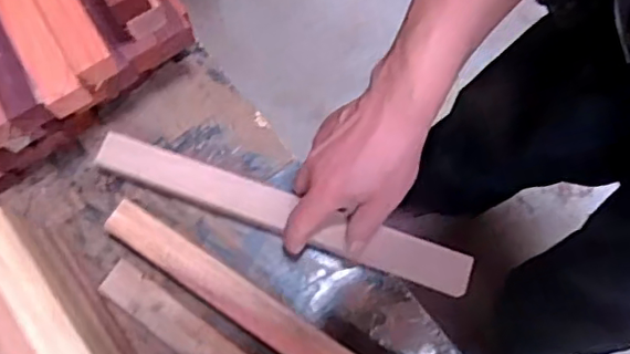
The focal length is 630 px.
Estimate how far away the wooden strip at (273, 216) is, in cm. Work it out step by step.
Edge pixels: (98, 147), (470, 280)
True span ≈ 33.5 cm
Span in pixels = sqrt((470 - 98)^2 + (280 - 147)^2) = 395 px
Distance from the camera = focal length * true span / span in pixels = 630 * 33.5 / 395 = 53.4 cm
